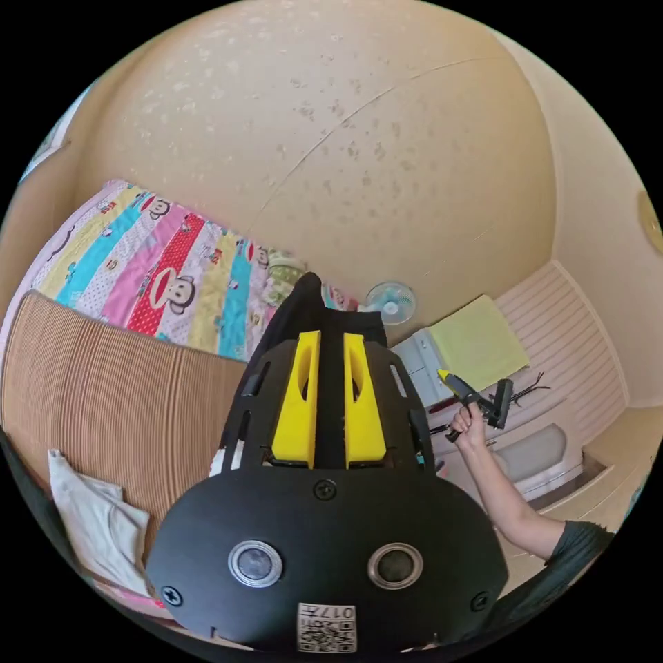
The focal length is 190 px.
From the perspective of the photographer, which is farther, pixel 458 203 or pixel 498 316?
pixel 498 316

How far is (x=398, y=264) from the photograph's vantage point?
1580 millimetres

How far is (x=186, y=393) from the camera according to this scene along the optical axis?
0.527 metres

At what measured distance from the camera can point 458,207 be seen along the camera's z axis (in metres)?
1.147

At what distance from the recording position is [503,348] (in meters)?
1.883

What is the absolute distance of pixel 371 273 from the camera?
1.619 meters

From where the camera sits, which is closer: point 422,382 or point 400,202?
point 400,202

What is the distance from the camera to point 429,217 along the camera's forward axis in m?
1.218

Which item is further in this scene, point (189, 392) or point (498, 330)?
point (498, 330)

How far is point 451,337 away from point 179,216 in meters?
3.020

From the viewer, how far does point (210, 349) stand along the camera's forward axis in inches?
26.43

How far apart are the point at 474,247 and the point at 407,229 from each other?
2.707ft

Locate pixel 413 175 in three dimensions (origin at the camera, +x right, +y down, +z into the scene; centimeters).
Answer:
(51.2, -107.4, 95.3)

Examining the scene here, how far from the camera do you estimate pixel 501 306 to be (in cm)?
222.3

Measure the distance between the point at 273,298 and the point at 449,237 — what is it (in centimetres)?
153.1

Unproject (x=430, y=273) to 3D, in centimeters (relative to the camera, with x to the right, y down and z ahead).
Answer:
(93.2, -63.3, 172.0)

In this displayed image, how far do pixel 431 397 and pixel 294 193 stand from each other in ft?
8.551

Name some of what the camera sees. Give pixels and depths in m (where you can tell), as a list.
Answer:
- white cloth (90, 518)
- grey cabinet (421, 359): 2.453 m
- black pants (307, 304)
